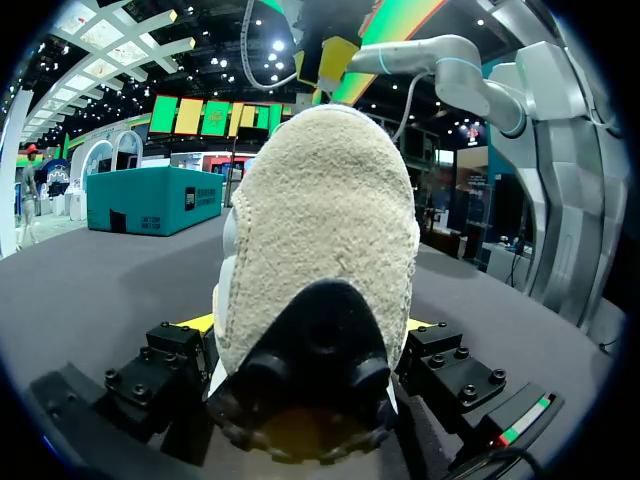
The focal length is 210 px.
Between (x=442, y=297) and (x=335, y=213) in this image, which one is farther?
(x=442, y=297)

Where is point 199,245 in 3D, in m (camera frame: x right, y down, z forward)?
(-0.194, 0.010, 0.324)

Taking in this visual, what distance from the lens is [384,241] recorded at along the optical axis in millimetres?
60

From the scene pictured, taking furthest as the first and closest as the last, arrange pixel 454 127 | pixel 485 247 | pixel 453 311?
pixel 454 127 > pixel 485 247 > pixel 453 311

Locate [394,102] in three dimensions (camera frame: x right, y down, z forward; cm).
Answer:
(229.0, -386.8, 475.2)

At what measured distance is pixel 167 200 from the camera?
1.097 ft

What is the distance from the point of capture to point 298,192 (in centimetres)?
6.1

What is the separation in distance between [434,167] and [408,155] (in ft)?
1.497

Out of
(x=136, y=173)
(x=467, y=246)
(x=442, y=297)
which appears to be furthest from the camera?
(x=467, y=246)

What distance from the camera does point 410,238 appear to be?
0.064 m

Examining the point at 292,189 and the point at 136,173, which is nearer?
the point at 292,189

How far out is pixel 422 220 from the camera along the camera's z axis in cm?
271.7

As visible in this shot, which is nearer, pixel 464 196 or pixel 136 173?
pixel 136 173

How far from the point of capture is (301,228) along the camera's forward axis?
6.0 cm

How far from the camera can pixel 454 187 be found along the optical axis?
11.984 feet

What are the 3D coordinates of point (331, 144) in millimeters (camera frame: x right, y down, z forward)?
(6, -31, 63)

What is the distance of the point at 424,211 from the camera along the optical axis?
2677mm

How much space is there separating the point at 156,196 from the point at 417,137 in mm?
2809

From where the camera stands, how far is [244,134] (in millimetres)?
2188

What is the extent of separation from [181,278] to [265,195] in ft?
0.653

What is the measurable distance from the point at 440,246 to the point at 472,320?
3.315 meters

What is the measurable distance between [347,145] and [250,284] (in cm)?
5.2

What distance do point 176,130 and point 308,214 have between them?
699.2 cm
